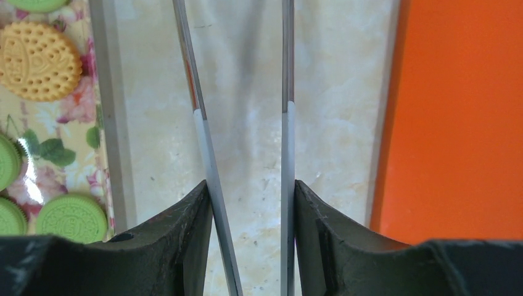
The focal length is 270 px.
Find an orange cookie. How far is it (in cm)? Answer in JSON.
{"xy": [41, 63], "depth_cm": 16.6}
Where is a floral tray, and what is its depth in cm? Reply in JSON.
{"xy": [57, 127], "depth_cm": 18.3}
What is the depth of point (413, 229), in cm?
24.6
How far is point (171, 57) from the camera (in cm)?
19.2
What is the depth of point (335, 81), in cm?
21.5
